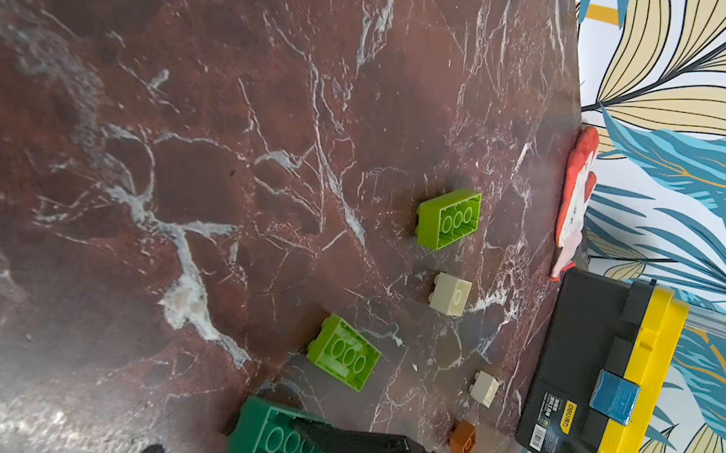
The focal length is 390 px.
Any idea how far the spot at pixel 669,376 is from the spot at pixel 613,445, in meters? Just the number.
0.31
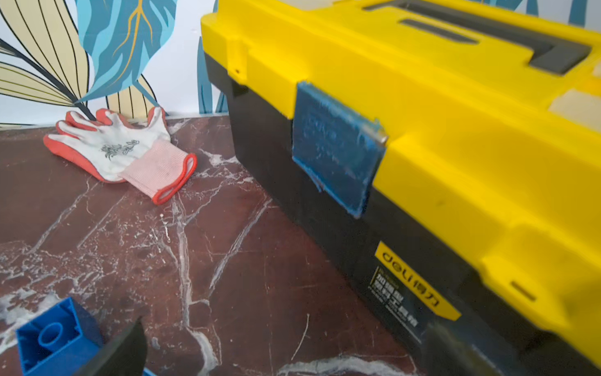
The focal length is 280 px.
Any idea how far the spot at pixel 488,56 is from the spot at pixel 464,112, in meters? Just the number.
0.06
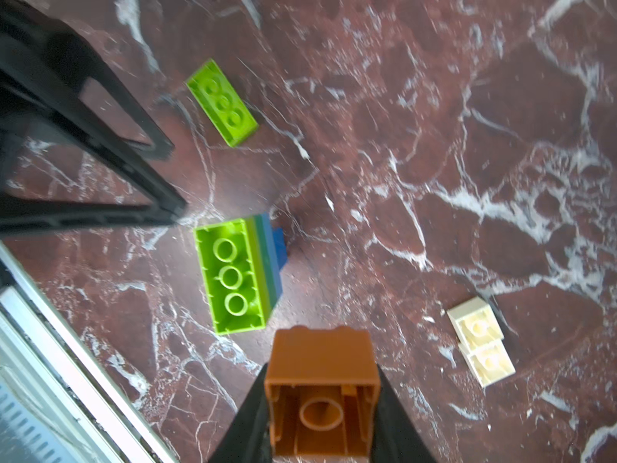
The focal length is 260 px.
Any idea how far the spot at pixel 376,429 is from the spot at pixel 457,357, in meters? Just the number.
0.23
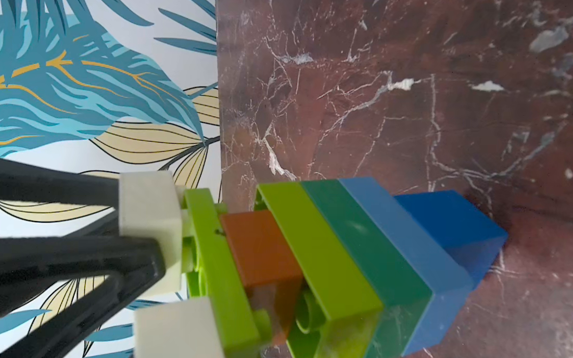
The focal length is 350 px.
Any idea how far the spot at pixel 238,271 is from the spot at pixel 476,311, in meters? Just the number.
0.13
